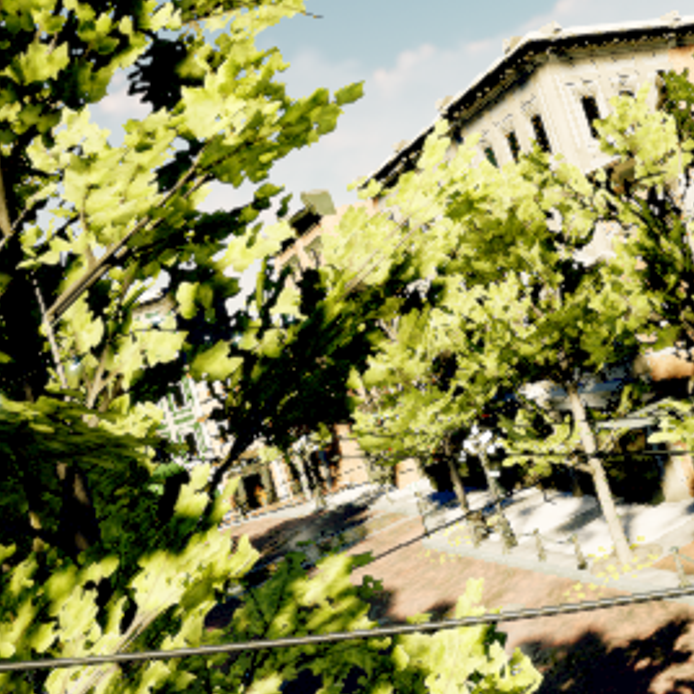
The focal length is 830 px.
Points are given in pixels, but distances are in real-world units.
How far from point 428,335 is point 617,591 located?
36.1 feet

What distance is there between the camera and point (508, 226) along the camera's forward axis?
18650 millimetres

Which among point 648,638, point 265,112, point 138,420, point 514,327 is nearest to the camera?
point 265,112

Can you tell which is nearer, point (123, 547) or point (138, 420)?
point (123, 547)

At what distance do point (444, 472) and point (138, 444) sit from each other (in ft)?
111

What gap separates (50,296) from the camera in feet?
88.9

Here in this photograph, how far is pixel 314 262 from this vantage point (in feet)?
154

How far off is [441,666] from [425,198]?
297 centimetres

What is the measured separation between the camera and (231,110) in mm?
3395

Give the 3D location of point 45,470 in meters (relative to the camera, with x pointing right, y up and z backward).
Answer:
(-3.03, -1.19, -10.02)

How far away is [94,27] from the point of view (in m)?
3.93

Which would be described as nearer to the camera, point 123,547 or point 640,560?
point 123,547

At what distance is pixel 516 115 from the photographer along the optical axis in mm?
25102

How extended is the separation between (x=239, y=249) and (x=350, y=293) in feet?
2.46

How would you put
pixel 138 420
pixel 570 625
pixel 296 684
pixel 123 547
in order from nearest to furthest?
pixel 123 547
pixel 138 420
pixel 570 625
pixel 296 684

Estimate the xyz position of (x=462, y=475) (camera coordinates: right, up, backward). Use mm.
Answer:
(5291, -5453, -37390)

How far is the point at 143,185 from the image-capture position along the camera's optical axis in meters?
3.80

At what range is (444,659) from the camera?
5596mm

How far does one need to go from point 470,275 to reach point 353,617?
48.4ft

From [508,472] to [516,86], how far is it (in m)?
15.6

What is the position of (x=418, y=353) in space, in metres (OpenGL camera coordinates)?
(2.40, -0.11, -26.83)

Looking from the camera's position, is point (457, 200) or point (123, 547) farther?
point (123, 547)

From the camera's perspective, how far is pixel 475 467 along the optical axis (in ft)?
119
